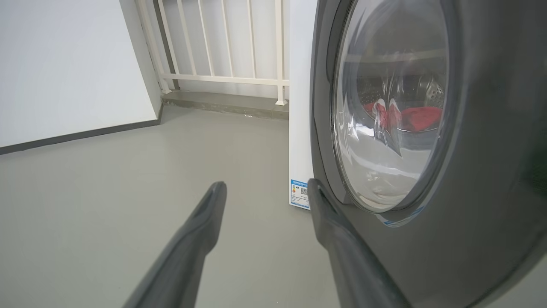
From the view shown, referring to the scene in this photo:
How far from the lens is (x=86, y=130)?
1.42 meters

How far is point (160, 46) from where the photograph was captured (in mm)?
1593

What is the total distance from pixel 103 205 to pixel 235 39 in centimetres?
120.6

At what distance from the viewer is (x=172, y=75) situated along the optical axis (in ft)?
5.58

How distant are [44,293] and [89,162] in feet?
2.64

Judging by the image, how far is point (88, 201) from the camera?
2.785ft

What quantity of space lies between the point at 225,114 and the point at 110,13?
0.90 meters

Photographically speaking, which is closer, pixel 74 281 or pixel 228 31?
pixel 74 281

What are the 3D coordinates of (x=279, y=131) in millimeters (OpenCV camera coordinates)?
(42, -207, 1328)

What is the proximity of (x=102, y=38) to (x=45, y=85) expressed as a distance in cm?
48.1

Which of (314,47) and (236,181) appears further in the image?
(236,181)

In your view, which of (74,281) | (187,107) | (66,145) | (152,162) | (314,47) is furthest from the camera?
(187,107)

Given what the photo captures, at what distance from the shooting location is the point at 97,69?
1268 mm

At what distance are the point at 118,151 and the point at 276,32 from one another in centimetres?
117.5

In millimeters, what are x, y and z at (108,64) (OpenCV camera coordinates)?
(-1040, -632, 1275)

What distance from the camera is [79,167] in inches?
42.61

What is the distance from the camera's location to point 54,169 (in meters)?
1.08

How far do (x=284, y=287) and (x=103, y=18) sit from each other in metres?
1.67

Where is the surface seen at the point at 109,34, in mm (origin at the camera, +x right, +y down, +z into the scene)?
(-985, -782, 1202)

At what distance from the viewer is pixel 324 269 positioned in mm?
563

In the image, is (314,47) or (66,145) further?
(66,145)

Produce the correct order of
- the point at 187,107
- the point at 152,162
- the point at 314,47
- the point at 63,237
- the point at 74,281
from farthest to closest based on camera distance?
the point at 187,107 > the point at 152,162 > the point at 63,237 > the point at 74,281 > the point at 314,47

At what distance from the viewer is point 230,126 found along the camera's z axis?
1431 mm
